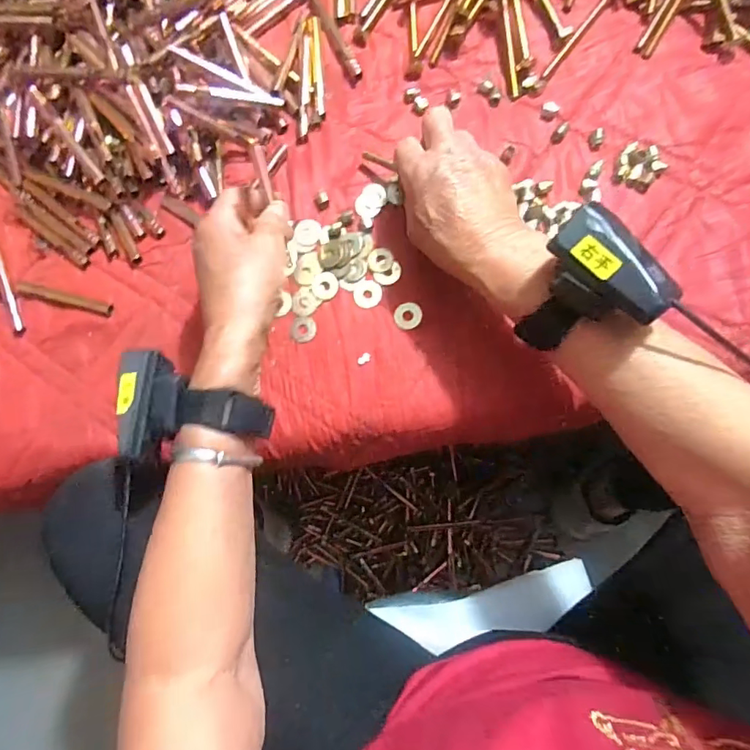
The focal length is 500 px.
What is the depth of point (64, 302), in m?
0.42
